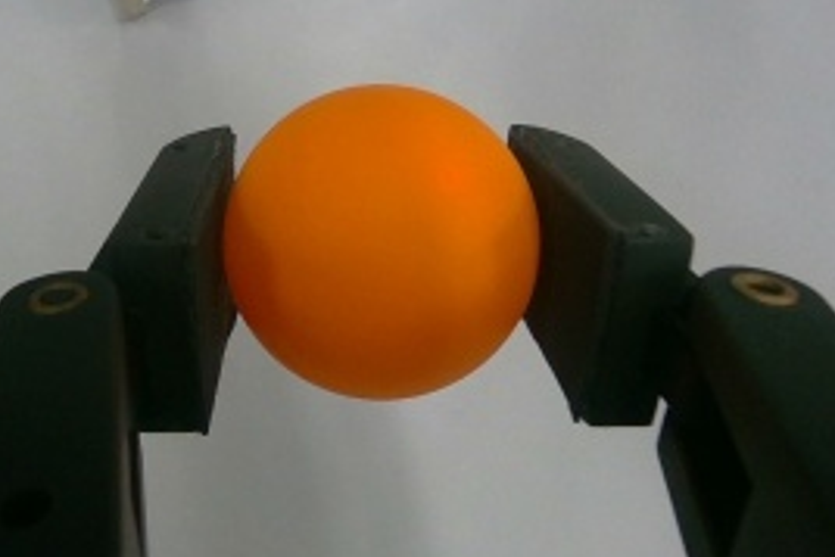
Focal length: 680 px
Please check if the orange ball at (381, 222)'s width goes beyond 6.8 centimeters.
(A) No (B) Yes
(A) No
